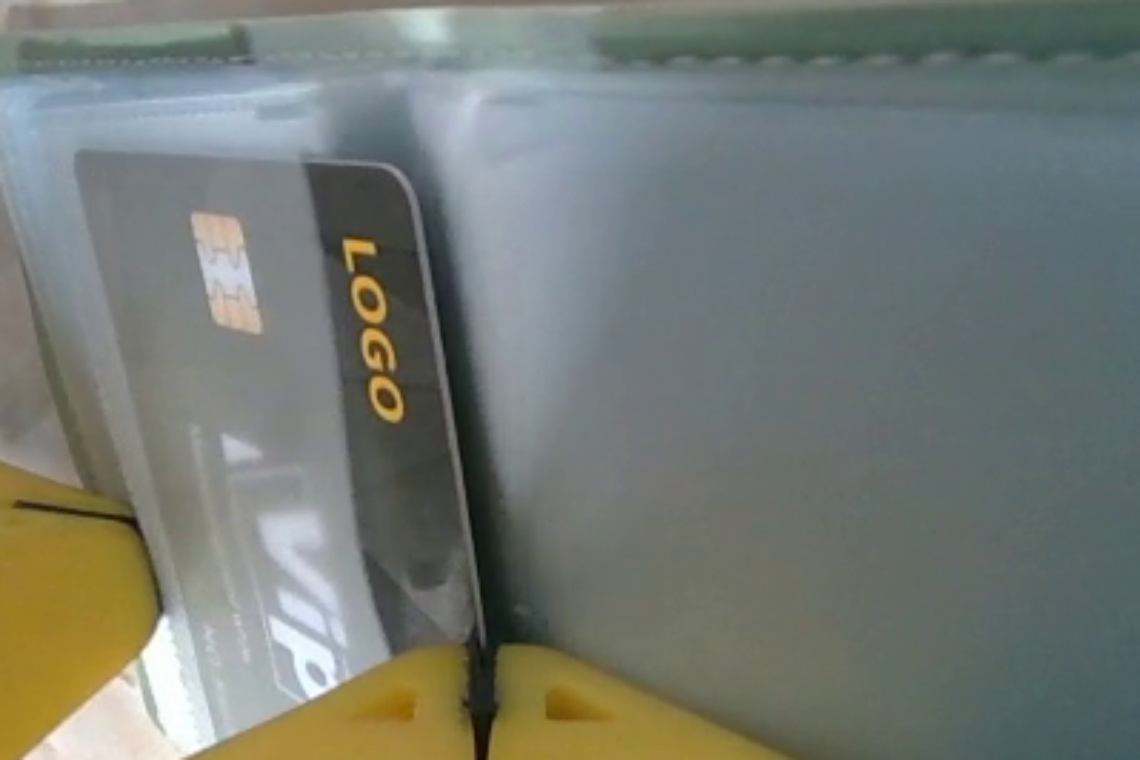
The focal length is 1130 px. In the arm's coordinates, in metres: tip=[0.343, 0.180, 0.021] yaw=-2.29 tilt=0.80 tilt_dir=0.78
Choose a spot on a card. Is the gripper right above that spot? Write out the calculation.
Card: pixel (281, 415)
Spot straight below the gripper: (571, 647)
Gap right in the image ≈ -0.027 m
Gap up in the image ≈ 0.017 m
Image right, in the arm's axes = (cos(yaw), sin(yaw)) = (cos(-2.29), sin(-2.29)) = (-0.659, -0.752)
Image up, in the arm's axes = (-sin(yaw), cos(yaw)) = (0.752, -0.659)
Move = gap right × image right + gap up × image up = -0.027 × (-0.659, -0.752) + 0.017 × (0.752, -0.659) = (0.031, 0.009) m
Goal = tip + move = (0.343, 0.180) + (0.031, 0.009) = (0.374, 0.189) m
Length of the move = √(0.031² + 0.009²) = 0.032 m
Lined up (within 0.02 m)? 0.032 ≥ 0.02, so no
